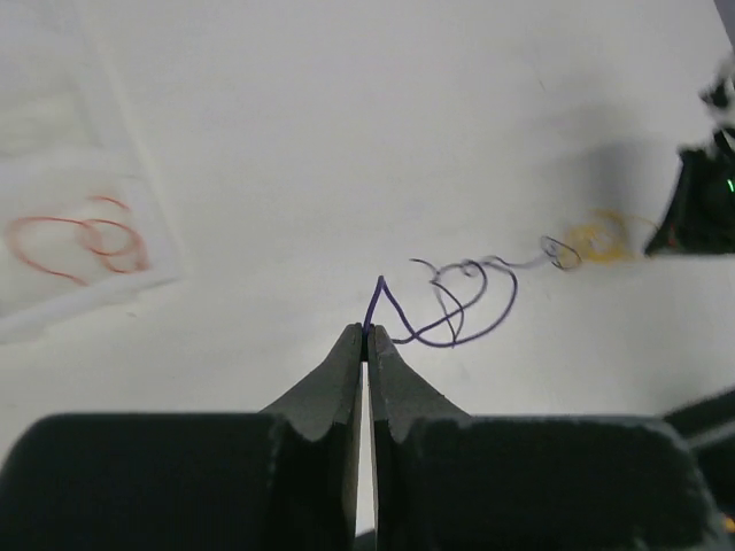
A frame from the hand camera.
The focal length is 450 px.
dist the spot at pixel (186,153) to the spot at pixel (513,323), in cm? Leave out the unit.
39.2
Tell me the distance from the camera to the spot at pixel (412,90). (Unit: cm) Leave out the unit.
51.8
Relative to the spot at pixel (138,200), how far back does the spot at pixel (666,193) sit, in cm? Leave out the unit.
8.0
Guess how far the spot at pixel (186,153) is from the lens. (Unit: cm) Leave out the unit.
47.4
